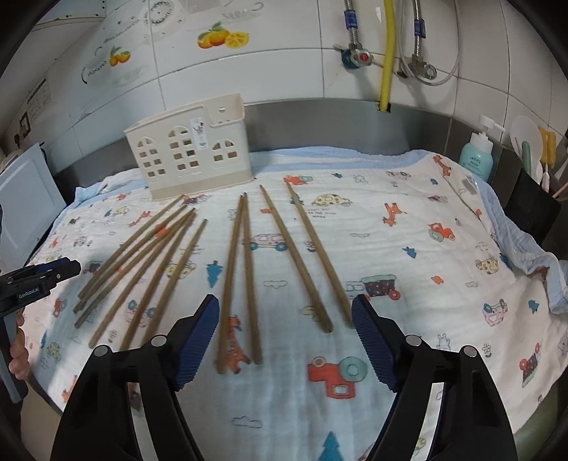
How far is the spot at (466, 264) from me, looking through this camera in centimetres?
19

Distance of the spot at (353, 190) from the lens in centimetres?
30

How far back from the spot at (126, 329) is the spot at (168, 233) along the optical axis in centimetres?
10

Find the distance between the spot at (168, 233) and the spot at (162, 270). (in centimetres)
7

Find the distance between the spot at (196, 183) and the camera. (in centimetres)
33

More than 10 cm between the camera and the spot at (162, 270)?
Yes

